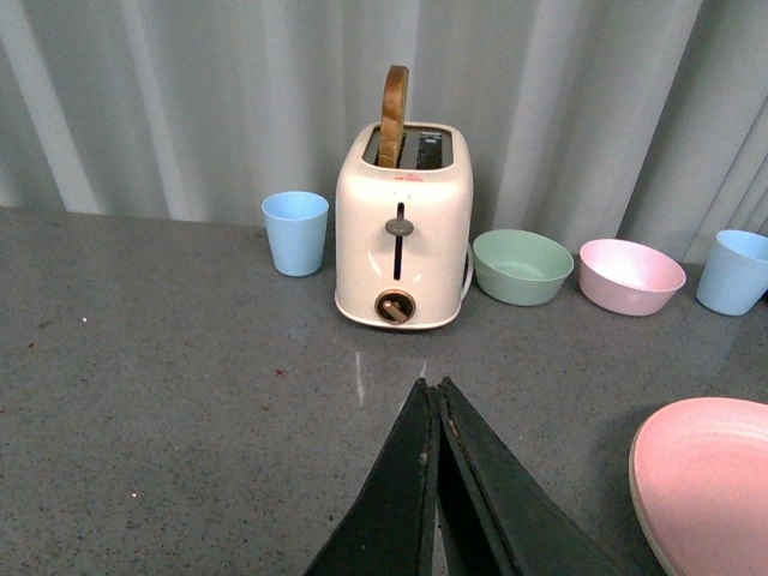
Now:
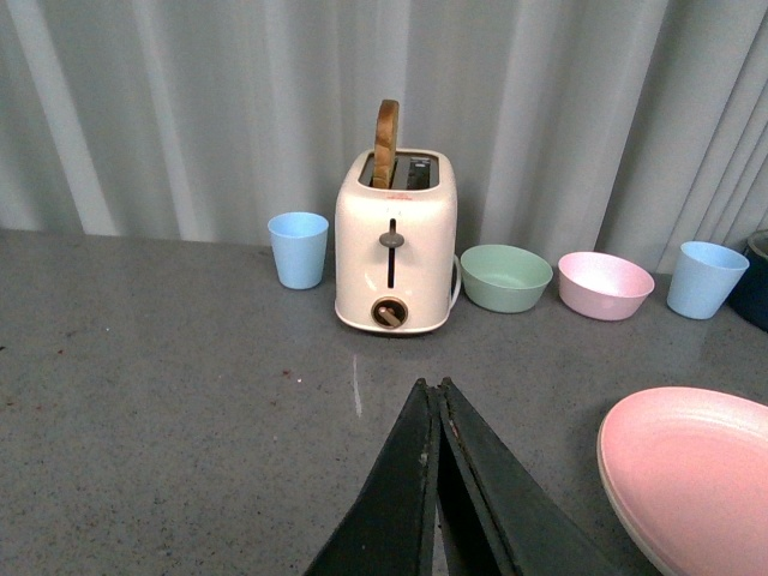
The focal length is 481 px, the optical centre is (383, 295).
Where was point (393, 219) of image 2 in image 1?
[401, 203]
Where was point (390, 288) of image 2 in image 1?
[396, 280]
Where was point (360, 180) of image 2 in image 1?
[364, 157]
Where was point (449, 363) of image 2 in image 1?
[460, 362]
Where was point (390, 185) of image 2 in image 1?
[398, 163]
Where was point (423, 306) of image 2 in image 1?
[432, 300]
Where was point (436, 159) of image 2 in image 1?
[448, 134]
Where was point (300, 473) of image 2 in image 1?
[293, 492]
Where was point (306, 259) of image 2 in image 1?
[304, 244]
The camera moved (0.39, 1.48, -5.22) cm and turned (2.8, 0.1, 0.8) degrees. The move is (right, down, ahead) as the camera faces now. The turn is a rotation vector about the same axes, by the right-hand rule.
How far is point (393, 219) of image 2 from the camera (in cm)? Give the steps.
Match in image 1: (401, 203)
Lens distortion: small
With the camera's turn undone = (401, 203) rotated by (-2.8, -0.1, -0.8) degrees = (399, 227)
Parallax in y = 227 - 219 = 8 px, too small to triangulate
Depth by eye ≈ 46.5 cm
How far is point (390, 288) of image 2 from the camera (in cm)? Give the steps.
Match in image 1: (396, 280)
Lens distortion: small
With the camera's turn undone = (396, 280) rotated by (-2.8, -0.1, -0.8) degrees = (395, 303)
Parallax in y = 303 - 288 = 15 px
Pixels from centre = 303 - 295 = 8 px
Depth = (focal length · move down - pixels from centre · move ahead) / parallax = (481 · 1.48 - 8 · (-5.22)) / 15 = (711.88 - (-41.76)) / 15 = 753.64 / 15 = 50.2 cm
